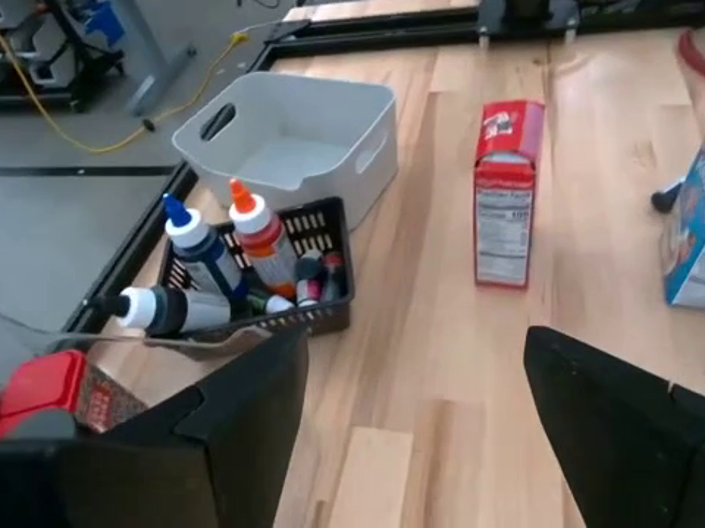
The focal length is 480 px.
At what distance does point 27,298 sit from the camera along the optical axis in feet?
5.931

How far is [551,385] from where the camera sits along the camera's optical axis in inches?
3.61

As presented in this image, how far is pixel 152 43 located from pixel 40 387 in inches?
114.21

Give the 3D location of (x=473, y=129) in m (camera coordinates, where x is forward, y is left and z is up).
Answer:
(0.512, -0.133, 0.146)

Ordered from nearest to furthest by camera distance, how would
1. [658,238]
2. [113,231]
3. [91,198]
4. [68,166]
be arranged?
[658,238] < [113,231] < [91,198] < [68,166]

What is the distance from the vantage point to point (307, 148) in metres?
0.549

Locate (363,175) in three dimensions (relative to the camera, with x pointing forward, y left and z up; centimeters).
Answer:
(42.8, -1.1, 8.0)

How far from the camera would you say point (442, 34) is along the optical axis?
64.0cm

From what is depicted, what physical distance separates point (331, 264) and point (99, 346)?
0.710ft

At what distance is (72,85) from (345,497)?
119.11 inches

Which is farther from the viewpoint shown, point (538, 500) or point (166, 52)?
point (166, 52)

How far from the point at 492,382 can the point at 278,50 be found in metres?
0.596

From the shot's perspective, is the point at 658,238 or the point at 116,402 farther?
the point at 658,238

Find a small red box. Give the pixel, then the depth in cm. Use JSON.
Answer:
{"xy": [505, 192], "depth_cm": 29.4}

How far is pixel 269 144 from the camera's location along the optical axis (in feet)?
1.862

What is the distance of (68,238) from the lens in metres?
1.996

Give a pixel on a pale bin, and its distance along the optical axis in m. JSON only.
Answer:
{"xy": [293, 134], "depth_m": 0.566}

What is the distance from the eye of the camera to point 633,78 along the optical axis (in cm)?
51.3

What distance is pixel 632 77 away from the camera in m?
0.515
